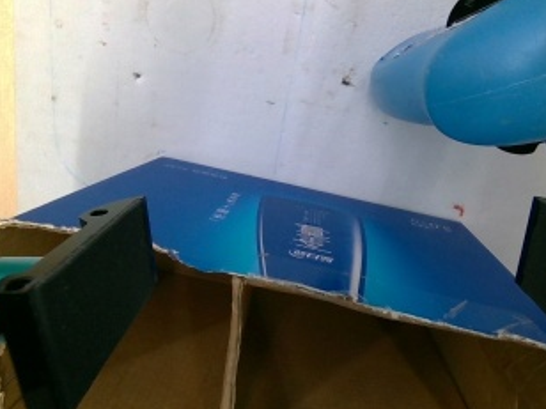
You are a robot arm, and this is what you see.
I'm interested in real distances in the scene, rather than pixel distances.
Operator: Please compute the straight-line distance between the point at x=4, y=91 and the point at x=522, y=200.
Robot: 42.4 centimetres.
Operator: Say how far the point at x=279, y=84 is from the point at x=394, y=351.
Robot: 21.4 centimetres.
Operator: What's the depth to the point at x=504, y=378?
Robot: 20.5 centimetres.
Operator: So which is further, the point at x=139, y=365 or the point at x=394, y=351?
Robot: The point at x=394, y=351.
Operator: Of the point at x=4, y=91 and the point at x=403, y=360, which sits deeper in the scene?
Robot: The point at x=4, y=91.
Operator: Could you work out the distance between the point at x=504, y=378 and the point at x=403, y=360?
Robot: 7.5 centimetres.
